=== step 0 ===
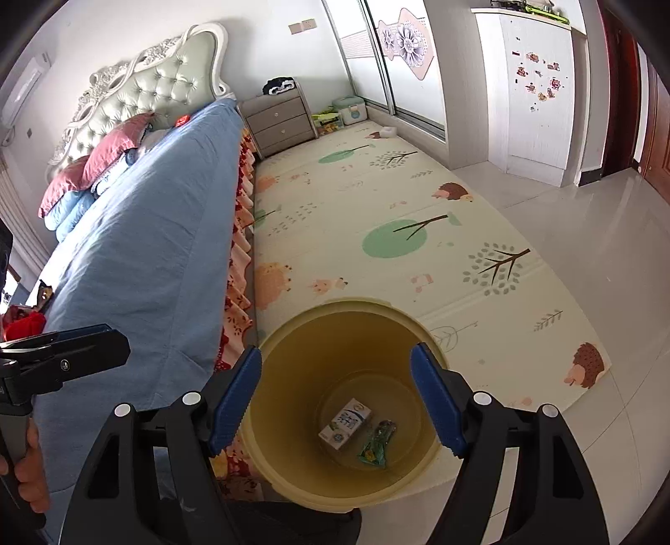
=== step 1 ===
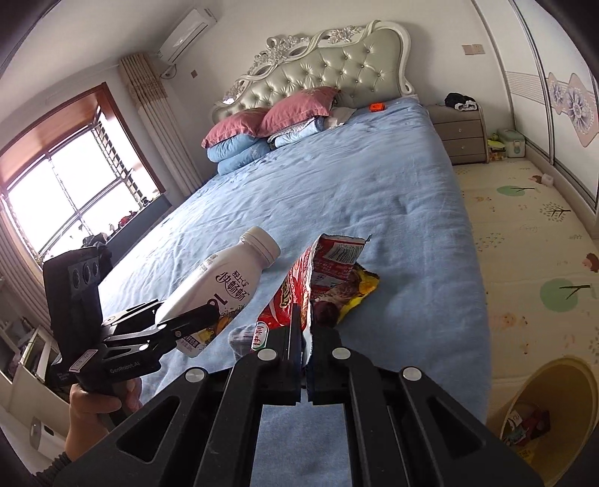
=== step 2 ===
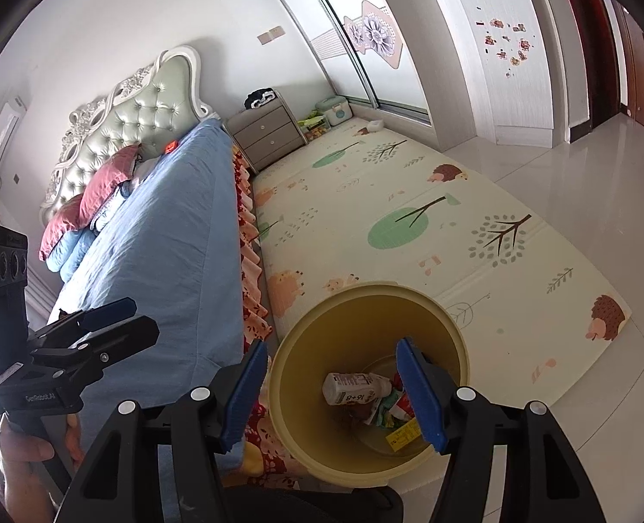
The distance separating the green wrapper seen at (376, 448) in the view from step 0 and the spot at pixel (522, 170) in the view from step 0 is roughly 116.6 centimeters.
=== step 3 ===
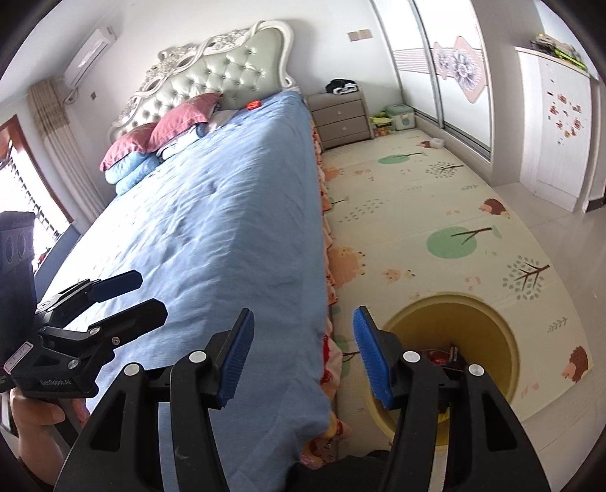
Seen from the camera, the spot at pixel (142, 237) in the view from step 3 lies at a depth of 41.8 centimeters.
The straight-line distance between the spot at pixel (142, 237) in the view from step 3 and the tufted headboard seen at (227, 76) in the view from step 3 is 176.3 centimeters.
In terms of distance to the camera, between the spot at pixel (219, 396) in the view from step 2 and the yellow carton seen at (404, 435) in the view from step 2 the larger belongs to the yellow carton seen at (404, 435) in the view from step 2.
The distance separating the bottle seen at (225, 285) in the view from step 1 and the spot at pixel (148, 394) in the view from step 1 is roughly 28.4 centimeters.
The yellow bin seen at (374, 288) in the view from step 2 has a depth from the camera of 39.7 centimeters.
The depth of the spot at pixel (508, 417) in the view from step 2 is 6.2 centimeters.
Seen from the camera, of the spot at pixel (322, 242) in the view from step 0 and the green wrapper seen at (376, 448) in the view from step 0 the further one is the spot at pixel (322, 242) in the view from step 0.
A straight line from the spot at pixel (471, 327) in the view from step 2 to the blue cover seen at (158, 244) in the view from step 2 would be 69.3 centimeters long.
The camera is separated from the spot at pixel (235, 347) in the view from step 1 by 22.7 centimeters.
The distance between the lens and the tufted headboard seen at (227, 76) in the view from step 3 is 142.1 centimeters.
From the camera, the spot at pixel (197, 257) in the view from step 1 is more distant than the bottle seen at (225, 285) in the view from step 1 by 42.7 centimeters.
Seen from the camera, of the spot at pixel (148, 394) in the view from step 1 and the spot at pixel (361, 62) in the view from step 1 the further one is the spot at pixel (361, 62) in the view from step 1.
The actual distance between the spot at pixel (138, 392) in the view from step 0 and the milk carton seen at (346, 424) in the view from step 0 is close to 39.9 centimeters.
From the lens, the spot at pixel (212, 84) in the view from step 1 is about 191.4 centimeters away.
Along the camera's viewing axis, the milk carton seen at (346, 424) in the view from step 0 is 47.7 centimeters out.
